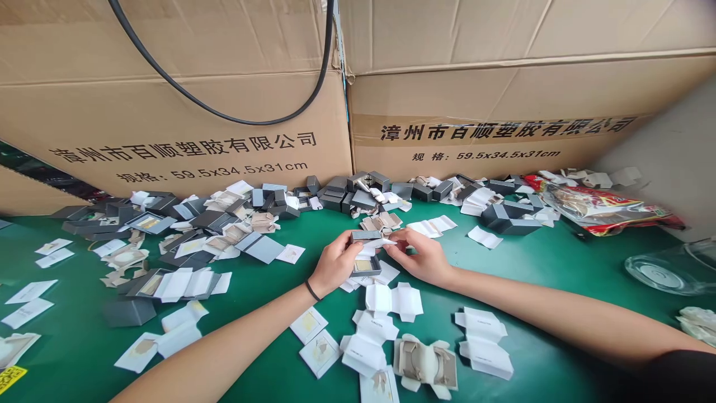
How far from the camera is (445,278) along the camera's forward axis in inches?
9.91

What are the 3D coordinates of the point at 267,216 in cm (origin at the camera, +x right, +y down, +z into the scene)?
(-18.4, 3.7, 36.3)

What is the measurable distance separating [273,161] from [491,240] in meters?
0.489

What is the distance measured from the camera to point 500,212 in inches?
13.73

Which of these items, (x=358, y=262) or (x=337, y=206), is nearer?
(x=358, y=262)

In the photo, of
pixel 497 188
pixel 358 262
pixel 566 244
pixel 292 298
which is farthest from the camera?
pixel 497 188

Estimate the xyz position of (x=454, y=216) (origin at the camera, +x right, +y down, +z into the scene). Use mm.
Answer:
(223, 41, 413)

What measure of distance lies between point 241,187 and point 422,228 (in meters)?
0.411

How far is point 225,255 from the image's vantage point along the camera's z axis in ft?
1.097

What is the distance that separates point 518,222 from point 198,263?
59.1 centimetres

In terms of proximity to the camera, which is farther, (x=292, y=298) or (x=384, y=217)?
(x=384, y=217)

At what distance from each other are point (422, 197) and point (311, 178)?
0.279 meters

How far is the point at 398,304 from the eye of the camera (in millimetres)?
256

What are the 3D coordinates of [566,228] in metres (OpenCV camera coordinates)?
(0.426, 0.072, 0.365)

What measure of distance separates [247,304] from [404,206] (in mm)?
361

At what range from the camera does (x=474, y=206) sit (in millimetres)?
407

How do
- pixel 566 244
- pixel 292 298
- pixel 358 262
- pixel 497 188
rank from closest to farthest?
pixel 292 298 → pixel 358 262 → pixel 566 244 → pixel 497 188

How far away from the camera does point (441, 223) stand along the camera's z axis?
1.247 ft

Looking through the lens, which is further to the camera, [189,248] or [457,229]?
[457,229]

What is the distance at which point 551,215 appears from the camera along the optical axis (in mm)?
386

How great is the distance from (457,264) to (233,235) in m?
0.419

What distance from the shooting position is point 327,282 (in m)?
0.243

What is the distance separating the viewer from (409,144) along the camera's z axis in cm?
37.5
